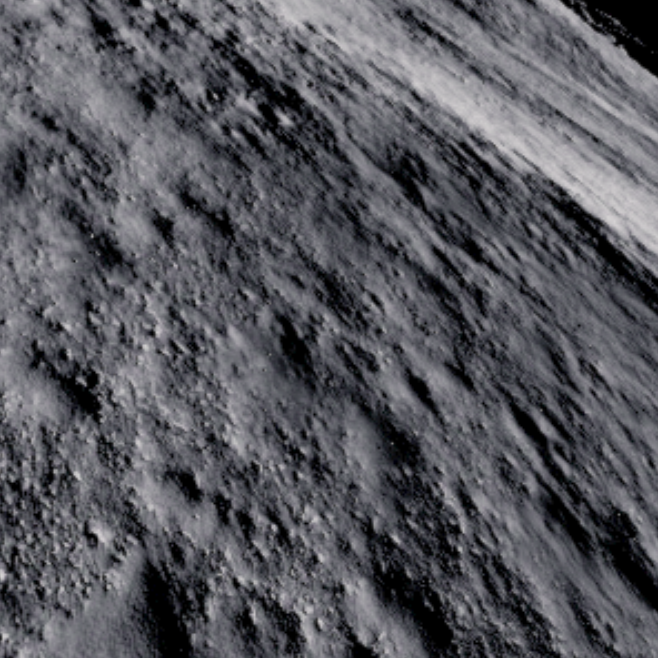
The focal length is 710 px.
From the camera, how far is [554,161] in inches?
1017

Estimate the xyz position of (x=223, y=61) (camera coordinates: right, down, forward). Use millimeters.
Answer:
(-2357, -5900, 15285)

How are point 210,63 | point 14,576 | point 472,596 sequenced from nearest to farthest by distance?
point 14,576
point 472,596
point 210,63

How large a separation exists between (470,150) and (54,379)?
1598 cm

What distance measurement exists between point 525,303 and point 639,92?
6424 cm

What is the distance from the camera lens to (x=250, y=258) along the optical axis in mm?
9880

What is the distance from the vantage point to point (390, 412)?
30.0 ft

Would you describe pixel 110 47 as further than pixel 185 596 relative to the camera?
Yes

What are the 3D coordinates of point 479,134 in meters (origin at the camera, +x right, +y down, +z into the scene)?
(4.58, -6.12, 22.66)

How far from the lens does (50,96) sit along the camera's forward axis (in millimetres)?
10095

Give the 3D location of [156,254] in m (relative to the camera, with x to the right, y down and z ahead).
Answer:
(-2.20, -0.96, 8.80)

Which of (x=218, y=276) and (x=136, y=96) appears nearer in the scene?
(x=218, y=276)

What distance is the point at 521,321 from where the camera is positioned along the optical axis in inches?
509

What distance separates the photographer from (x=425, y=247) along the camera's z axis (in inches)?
519

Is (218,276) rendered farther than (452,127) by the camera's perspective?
No

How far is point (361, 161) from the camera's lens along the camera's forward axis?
48.8 ft

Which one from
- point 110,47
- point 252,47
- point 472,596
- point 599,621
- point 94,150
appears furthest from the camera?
point 252,47

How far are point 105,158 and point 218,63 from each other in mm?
6305

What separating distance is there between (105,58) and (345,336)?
679 centimetres

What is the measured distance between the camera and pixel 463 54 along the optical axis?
128ft

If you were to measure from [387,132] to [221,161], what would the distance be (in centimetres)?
695

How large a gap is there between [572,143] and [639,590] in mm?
26666

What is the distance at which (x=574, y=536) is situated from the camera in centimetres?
937
